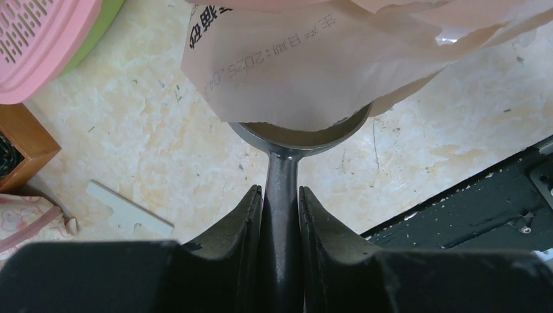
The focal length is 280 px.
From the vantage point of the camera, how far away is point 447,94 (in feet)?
0.951

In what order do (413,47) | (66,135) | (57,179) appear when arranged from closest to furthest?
(413,47) → (66,135) → (57,179)

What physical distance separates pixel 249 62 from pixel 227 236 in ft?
0.206

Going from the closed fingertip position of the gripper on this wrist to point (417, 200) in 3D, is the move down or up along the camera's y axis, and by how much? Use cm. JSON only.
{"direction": "down", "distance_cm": 3.3}

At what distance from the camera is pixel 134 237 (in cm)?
46.2

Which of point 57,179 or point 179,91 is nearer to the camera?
point 179,91

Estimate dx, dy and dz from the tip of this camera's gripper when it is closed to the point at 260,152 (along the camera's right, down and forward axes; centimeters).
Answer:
(-2.6, -2.5, 20.9)

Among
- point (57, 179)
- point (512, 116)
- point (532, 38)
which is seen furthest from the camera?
point (57, 179)

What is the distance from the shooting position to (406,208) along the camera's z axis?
343 millimetres

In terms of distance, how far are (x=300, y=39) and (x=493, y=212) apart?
1.119ft

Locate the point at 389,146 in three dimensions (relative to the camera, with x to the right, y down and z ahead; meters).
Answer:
(0.124, -0.012, 0.321)

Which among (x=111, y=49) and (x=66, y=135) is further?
(x=66, y=135)

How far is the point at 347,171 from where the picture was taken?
34.3 centimetres

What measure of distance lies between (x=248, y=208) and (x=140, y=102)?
32.5cm

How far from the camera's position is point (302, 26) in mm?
96

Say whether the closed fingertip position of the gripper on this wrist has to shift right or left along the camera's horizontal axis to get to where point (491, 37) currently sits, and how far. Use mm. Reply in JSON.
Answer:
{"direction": "right", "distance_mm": 59}

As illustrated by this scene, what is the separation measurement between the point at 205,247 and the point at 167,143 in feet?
1.122

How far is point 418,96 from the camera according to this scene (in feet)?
0.973

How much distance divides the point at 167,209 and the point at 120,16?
0.870 feet

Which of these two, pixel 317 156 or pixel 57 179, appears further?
pixel 57 179

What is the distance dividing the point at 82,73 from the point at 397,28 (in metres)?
0.424

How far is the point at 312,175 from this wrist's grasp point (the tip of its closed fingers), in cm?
20.9

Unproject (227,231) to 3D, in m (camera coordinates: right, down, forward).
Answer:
(-0.017, 0.023, 0.087)

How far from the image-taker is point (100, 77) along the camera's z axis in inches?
14.59

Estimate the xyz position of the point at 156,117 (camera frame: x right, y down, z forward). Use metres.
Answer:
(-0.166, -0.052, 0.373)

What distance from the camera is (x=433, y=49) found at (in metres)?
0.081

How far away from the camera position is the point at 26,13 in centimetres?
25.9
